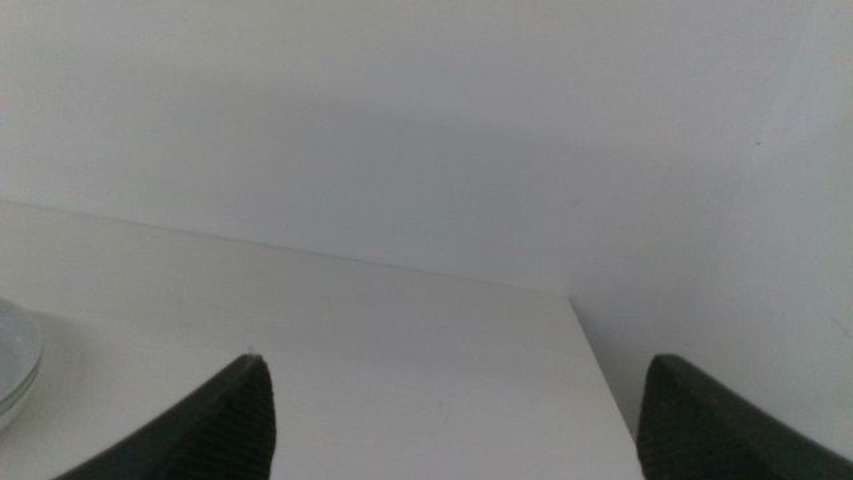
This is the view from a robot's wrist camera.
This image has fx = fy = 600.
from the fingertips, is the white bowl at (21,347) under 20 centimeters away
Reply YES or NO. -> NO
